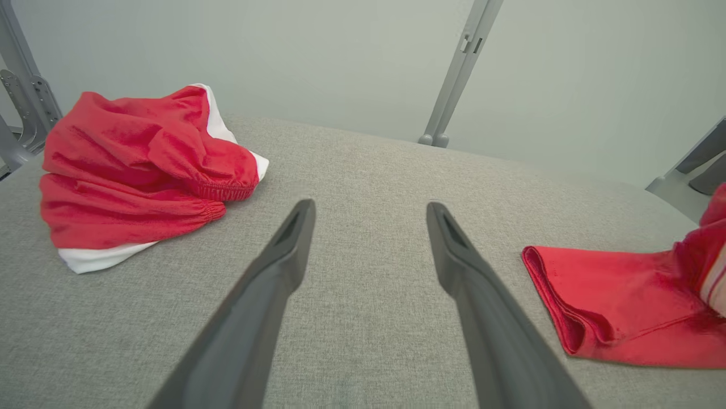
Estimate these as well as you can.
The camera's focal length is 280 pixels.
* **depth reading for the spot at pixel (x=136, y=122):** 217 mm
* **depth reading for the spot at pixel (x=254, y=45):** 600 mm
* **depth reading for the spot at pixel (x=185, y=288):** 201 mm
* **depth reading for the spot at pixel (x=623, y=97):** 753 mm
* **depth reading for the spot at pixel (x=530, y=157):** 868 mm
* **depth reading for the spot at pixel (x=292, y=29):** 585 mm
